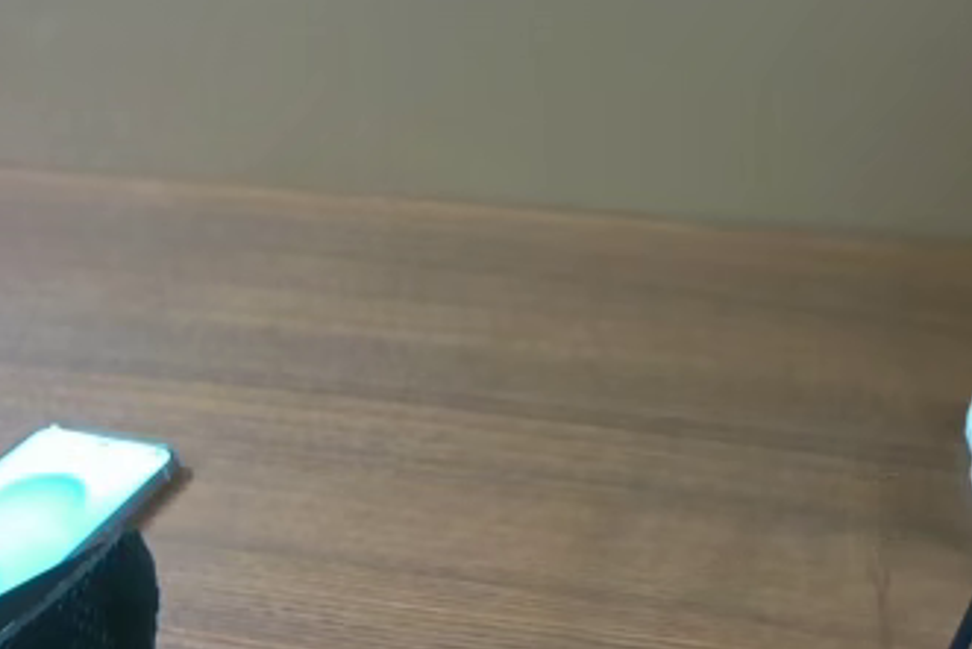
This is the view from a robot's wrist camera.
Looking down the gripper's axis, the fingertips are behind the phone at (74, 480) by 22.4 centimeters.
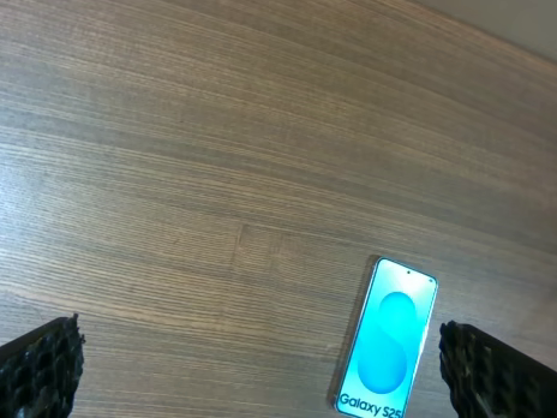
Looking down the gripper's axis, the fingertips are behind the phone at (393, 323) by 20.9 centimeters.
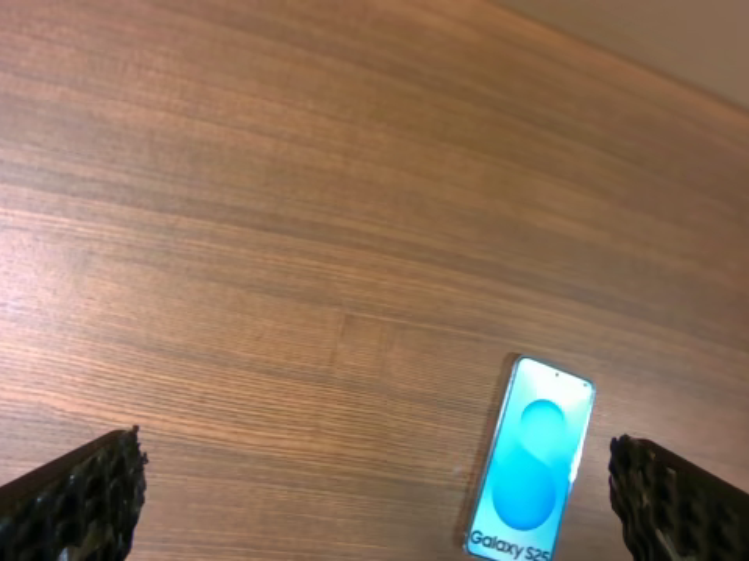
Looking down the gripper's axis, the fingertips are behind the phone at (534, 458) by 20.5 centimeters.
